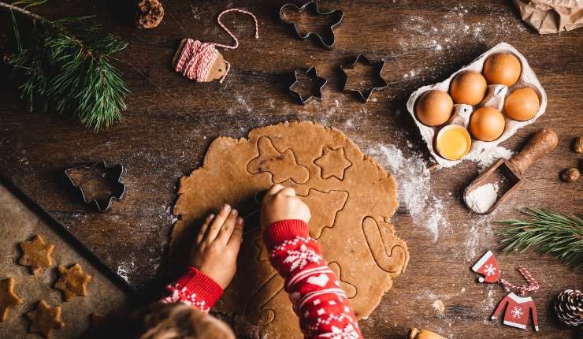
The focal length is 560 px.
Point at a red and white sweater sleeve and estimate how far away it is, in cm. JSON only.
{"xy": [194, 290], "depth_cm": 61.5}
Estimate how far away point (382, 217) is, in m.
0.653
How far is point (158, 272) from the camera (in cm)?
64.5
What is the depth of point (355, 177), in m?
0.655
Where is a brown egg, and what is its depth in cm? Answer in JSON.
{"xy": [434, 108], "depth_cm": 62.9}
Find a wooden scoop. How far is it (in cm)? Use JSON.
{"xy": [513, 168], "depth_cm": 65.6}
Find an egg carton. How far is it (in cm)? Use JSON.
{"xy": [488, 101], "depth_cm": 64.0}
